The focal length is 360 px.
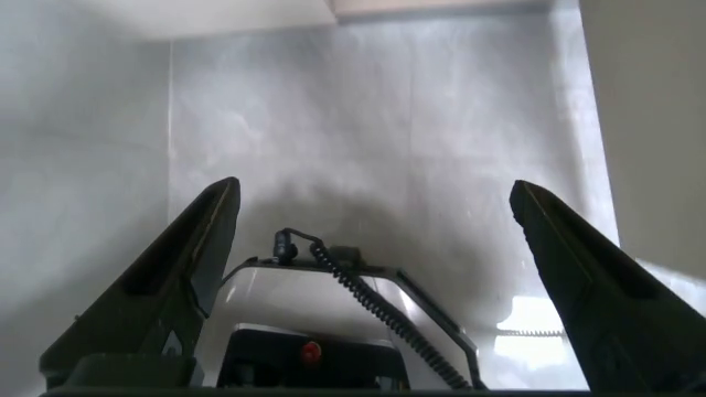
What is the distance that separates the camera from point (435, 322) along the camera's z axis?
48.6 centimetres

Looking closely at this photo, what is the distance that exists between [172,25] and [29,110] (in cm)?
26.3

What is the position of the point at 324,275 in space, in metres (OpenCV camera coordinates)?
(-0.038, 0.109, 0.508)

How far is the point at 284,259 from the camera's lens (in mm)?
550

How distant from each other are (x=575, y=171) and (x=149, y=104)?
0.88m

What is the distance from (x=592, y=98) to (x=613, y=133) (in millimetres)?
181

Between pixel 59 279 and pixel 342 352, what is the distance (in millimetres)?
525

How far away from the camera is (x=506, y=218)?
707mm

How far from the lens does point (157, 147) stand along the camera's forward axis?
824mm

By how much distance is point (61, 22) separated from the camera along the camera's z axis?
60.1 cm

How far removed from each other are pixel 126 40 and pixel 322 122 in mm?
412

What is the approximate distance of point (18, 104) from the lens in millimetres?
553

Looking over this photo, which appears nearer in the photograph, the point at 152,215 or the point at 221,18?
the point at 221,18

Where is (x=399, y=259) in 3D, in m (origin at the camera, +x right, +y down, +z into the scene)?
(0.101, 0.130, 0.759)

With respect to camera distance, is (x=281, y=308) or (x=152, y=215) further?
(x=152, y=215)

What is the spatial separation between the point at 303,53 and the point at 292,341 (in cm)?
56.1

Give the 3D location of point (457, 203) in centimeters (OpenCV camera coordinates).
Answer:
(21.0, 1.1, 71.9)

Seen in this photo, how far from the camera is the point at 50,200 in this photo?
23.89 inches

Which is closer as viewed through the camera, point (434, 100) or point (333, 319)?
point (333, 319)

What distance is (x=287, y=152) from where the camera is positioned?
78.9 cm

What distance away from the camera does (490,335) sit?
2.422 feet
